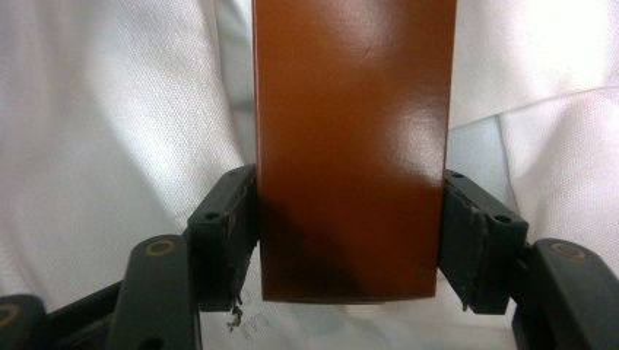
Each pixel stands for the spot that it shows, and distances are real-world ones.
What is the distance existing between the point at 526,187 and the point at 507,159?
15 millimetres

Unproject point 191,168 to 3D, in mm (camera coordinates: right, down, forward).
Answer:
(-43, -2, 118)

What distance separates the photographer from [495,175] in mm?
153

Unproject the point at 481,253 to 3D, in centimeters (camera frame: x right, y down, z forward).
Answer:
(3.8, 1.8, 7.1)

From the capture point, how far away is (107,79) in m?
0.106

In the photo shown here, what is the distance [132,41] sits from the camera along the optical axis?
105 millimetres

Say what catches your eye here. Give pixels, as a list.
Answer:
- glossy brown rectangular box (354, 146)

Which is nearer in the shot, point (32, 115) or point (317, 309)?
point (32, 115)

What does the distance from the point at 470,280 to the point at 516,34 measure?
0.107m

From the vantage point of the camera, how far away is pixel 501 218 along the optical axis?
70 millimetres

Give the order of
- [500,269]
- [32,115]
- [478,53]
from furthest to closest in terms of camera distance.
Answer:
1. [478,53]
2. [32,115]
3. [500,269]

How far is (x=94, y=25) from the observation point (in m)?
0.101

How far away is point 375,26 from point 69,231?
111mm

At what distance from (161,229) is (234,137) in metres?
0.044

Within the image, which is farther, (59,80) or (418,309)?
(418,309)

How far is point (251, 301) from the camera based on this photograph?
0.111 m

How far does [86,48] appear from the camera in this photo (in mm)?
102

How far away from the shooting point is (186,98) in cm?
11.3
